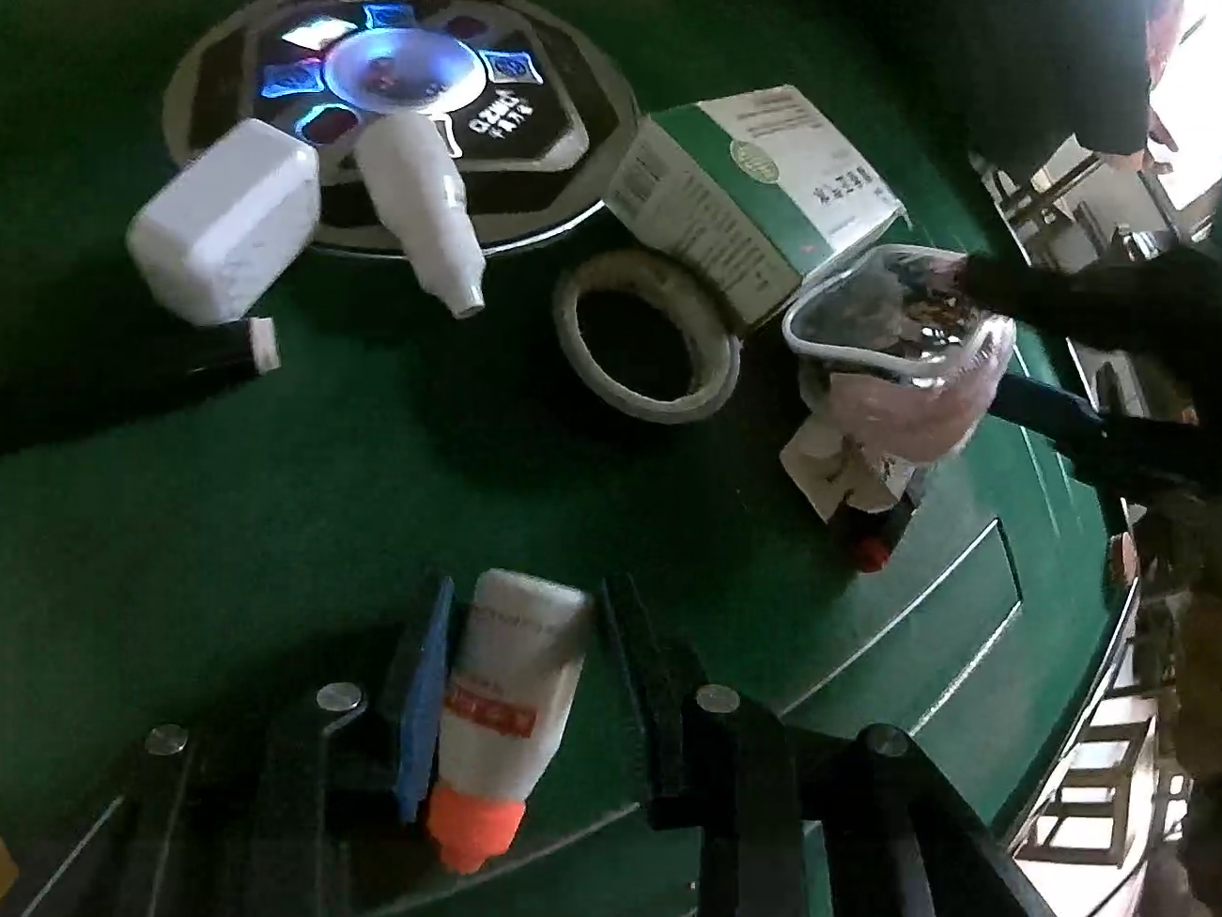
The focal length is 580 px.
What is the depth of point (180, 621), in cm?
12.1
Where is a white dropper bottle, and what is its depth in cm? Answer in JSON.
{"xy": [412, 177], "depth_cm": 14.7}
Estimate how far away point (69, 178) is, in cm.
14.4
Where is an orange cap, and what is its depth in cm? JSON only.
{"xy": [474, 830], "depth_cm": 10.5}
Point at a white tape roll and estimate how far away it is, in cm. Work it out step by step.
Position in the image: (631, 271)
Edges: (580, 265), (713, 412)
Span in the image = √((713 − 580)² + (412 − 265)²) = 198 px
Actual span ≈ 5.6 cm
Depth = focal length × actual span ÷ span in the image = 580 × 5.6 ÷ 198 = 16.4 cm
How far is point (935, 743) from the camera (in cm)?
16.5
